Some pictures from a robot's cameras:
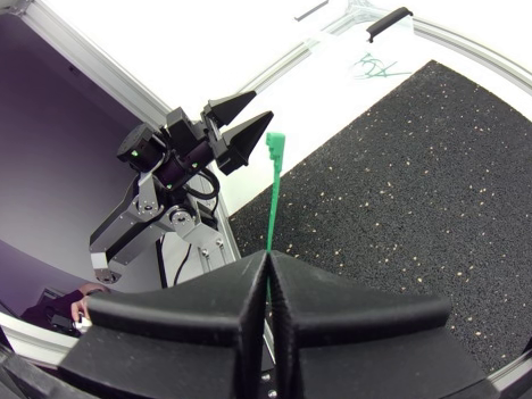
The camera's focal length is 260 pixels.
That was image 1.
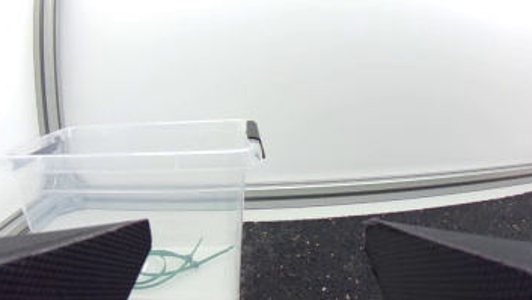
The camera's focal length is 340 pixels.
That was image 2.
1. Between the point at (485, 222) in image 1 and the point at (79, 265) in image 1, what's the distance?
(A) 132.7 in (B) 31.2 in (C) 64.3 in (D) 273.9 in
C
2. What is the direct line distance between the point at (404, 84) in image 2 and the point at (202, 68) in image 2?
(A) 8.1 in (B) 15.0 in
B
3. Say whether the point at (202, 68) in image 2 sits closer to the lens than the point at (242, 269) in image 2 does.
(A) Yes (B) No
B
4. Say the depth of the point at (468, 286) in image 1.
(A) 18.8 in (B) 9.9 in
B
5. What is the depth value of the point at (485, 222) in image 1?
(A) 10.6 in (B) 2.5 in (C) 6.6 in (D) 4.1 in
A
